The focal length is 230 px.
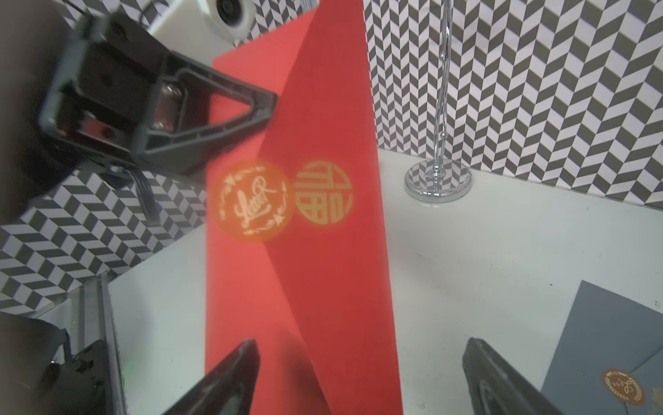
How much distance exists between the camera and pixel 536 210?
416mm

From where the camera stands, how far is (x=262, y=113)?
12.1 cm

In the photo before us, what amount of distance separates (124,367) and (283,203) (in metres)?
0.428

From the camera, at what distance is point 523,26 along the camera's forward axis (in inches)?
14.69

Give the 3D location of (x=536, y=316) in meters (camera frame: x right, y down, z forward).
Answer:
(0.235, 0.116, 0.288)

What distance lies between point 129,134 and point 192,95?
4.1cm

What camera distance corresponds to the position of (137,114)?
13.3 centimetres

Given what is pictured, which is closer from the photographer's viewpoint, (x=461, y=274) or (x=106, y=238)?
(x=461, y=274)

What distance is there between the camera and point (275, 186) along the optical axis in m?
0.112

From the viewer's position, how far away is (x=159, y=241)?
575 mm

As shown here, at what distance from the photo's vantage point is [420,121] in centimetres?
57.8

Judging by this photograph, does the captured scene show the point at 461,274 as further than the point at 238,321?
Yes

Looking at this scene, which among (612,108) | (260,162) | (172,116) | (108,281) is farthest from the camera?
(108,281)

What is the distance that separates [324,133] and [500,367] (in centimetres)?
11.3

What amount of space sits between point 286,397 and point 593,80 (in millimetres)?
541

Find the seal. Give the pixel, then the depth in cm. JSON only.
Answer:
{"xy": [252, 199], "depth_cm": 11.3}

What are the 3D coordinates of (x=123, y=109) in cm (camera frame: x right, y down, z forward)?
(-12.5, -5.6, 12.9)

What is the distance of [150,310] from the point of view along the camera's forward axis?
0.408 meters
